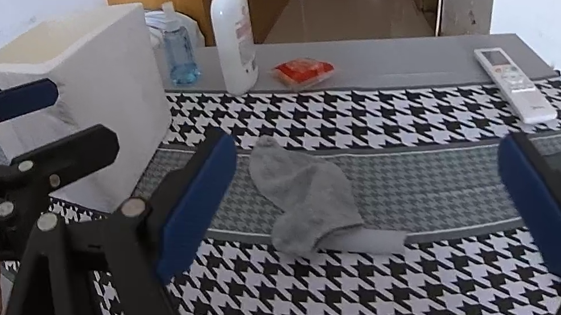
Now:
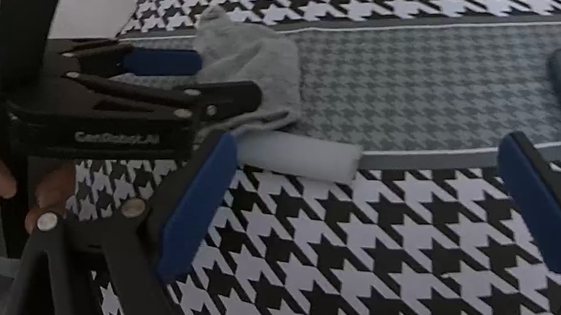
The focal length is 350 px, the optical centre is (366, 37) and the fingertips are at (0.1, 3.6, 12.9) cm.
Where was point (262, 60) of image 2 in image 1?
[322, 181]
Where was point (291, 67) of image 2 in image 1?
[343, 184]
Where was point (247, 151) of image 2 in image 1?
[330, 242]
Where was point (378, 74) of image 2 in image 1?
[401, 186]
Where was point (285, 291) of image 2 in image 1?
out of view
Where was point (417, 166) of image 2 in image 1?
[438, 239]
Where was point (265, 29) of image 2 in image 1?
[307, 154]
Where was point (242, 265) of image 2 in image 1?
[345, 309]
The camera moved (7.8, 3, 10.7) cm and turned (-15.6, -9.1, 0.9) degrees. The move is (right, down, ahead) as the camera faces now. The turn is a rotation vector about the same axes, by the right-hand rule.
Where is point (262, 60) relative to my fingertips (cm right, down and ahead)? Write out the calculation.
In image 1: (322, 181)
Lens distortion: small
Without the rotation = (322, 181) rotated by (15.6, 9.1, -0.9) degrees = (381, 78)
Shift in x = 381 - 262 = 119 px
Pixels from centre = 381 - 366 = 15 px
Depth = (focal length · move right - pixels from centre · move ahead) / shift = (350 · 7.8 - 15 · 10.7) / 119 = (2730 - 160.5) / 119 = 2569.5 / 119 = 21.6 cm
Right of the camera ≈ -6.6 cm
Down from the camera ≈ 1.5 cm
From the fingertips = (right, down, depth) - fingertips = (-6.6, 1.5, 21.6) - (0.1, 3.6, 12.9) = (-6.7, -2.1, 8.7) cm
Between the fingers? no
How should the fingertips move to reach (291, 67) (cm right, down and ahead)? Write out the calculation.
In image 1: (343, 184)
Lens distortion: small
Without the rotation = (343, 184) rotated by (15.6, 9.1, -0.9) degrees = (400, 81)
Shift in x = 400 - 291 = 109 px
Pixels from centre = 400 - 366 = 34 px
Depth = (focal length · move right - pixels from centre · move ahead) / shift = (350 · 7.8 - 34 · 10.7) / 109 = (2730 - 363.8) / 109 = 2366.2 / 109 = 21.7 cm
Right of the camera ≈ -4.8 cm
Down from the camera ≈ 1.9 cm
From the fingertips = (right, down, depth) - fingertips = (-4.8, 1.9, 21.7) - (0.1, 3.6, 12.9) = (-4.9, -1.7, 8.8) cm
Between the fingers? no
